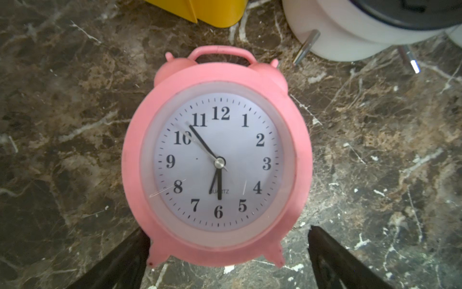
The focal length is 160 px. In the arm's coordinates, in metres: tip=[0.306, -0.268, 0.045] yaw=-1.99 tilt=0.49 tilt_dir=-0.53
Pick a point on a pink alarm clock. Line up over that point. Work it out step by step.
Pink alarm clock: at (217, 158)
Spot straight below the gripper: (229, 235)
Offset right in the picture: about -0.007 m
Offset up in the picture: about 0.042 m
Picture right, in the arm's axes = (cos(yaw), sin(yaw)) = (cos(-1.99), sin(-1.99)) = (-0.407, -0.913)
Picture up, in the arm's axes = (-sin(yaw), cos(yaw)) = (0.913, -0.407)
Move = offset right * picture right + offset up * picture up = -0.007 * (-0.407, -0.913) + 0.042 * (0.913, -0.407) = (0.041, -0.011) m
Goal = tip + move = (0.306, -0.268) + (0.041, -0.011) = (0.347, -0.279) m
Distance to move = sqrt(0.041^2 + (-0.011)^2) = 0.042 m
Lined up to begin with (within 0.02 m)? 0.042 >= 0.02, so no
